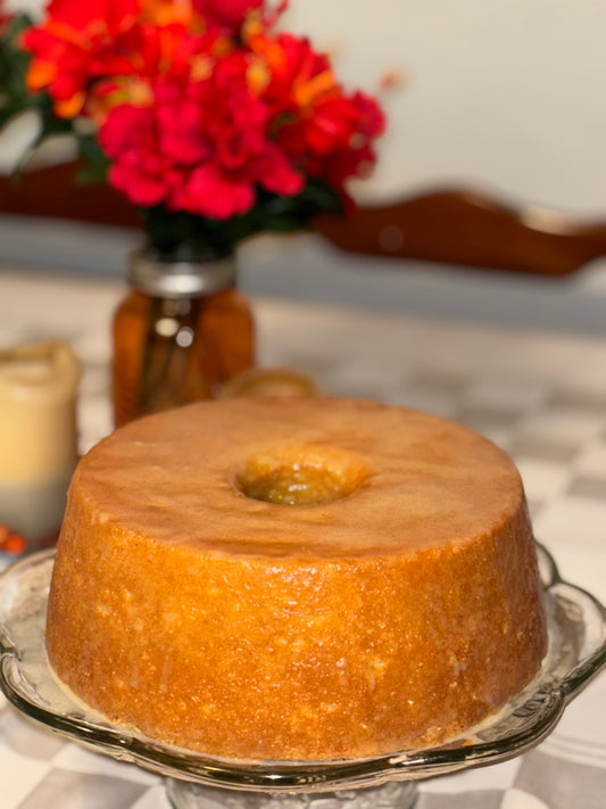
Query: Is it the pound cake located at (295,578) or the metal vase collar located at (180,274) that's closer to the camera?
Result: pound cake
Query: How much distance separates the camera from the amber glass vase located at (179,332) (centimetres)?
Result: 119.3
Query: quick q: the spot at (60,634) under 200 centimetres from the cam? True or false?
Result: true
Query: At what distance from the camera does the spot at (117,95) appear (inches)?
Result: 44.8
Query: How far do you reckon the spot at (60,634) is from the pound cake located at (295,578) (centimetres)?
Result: 13.9
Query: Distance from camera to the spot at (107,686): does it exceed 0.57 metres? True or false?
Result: true
